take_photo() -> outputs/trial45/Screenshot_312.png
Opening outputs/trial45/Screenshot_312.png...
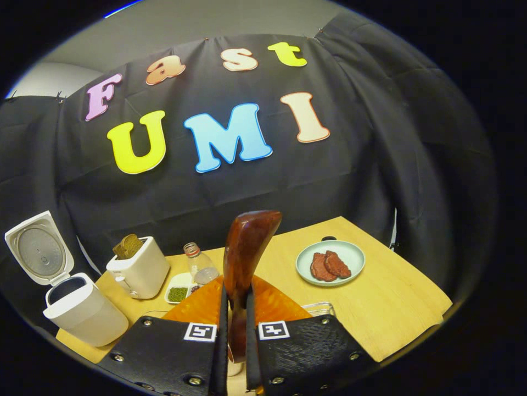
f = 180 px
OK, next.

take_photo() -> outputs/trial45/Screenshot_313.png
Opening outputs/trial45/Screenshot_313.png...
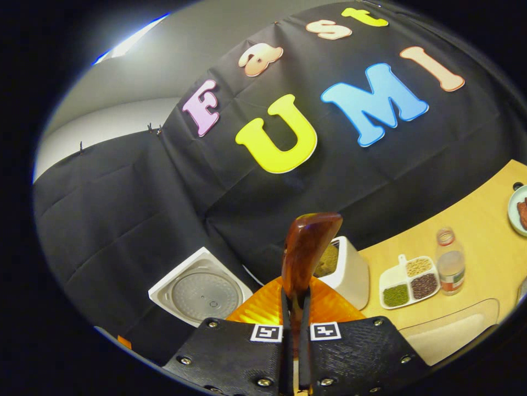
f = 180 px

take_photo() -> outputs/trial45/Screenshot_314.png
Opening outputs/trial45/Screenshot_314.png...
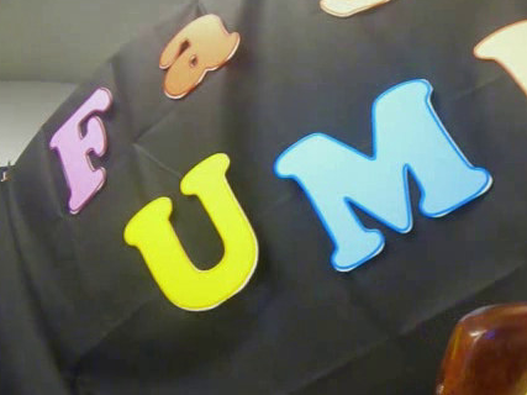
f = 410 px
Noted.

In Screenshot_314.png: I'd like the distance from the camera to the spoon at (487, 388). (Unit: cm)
6.9
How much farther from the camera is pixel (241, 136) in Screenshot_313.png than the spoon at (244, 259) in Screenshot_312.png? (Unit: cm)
65.1
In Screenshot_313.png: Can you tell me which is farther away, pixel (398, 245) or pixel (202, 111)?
pixel (202, 111)
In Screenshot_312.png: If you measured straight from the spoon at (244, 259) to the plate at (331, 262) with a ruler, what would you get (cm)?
43.0
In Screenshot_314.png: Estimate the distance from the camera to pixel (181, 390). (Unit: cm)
91.1
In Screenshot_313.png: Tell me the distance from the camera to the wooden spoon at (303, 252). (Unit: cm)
9.0
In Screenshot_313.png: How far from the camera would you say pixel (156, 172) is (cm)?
106.7
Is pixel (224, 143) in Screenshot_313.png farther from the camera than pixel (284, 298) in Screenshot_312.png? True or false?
True.
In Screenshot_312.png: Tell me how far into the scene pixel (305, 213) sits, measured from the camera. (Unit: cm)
79.2
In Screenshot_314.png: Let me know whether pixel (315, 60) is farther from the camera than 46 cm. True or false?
True.
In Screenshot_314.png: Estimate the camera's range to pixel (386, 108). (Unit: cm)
72.3
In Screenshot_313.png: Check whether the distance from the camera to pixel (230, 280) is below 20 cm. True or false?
False.
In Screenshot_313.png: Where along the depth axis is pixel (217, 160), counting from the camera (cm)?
86.4
